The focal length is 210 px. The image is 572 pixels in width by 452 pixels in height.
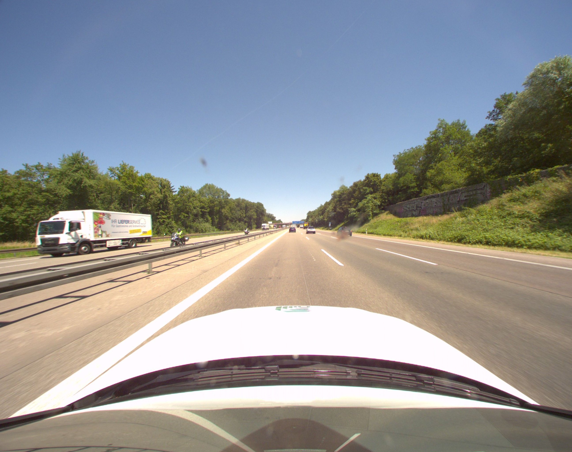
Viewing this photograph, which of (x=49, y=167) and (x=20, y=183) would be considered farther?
(x=49, y=167)

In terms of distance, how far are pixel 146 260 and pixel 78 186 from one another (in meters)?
54.8

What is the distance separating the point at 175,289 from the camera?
529 centimetres

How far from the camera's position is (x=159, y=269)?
26.6 ft

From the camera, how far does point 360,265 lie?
27.0 feet

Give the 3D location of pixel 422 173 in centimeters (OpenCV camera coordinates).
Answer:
(3308, -1266, 5347)

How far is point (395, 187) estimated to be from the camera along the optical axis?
162 feet

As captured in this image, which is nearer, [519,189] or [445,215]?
[519,189]

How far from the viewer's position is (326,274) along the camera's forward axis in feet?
22.2

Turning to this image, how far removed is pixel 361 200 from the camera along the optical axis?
5804cm

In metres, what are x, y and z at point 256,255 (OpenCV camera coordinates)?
(-1.87, 1.66, 11.89)

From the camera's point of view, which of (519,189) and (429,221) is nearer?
(519,189)

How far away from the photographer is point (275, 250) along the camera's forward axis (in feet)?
45.2

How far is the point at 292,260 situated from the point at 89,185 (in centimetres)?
4792

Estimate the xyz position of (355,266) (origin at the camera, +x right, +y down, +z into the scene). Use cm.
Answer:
(244, 156, 801)

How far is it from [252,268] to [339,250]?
7.27 metres

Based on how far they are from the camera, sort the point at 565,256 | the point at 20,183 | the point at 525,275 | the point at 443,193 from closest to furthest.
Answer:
1. the point at 525,275
2. the point at 565,256
3. the point at 443,193
4. the point at 20,183

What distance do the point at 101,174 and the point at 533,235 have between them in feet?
230

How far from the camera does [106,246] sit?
62.5 ft

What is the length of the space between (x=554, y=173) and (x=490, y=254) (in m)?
15.3

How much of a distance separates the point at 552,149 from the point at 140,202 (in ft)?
247

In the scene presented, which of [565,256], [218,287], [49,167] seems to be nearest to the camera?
[218,287]

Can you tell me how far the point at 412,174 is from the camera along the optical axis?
44827mm
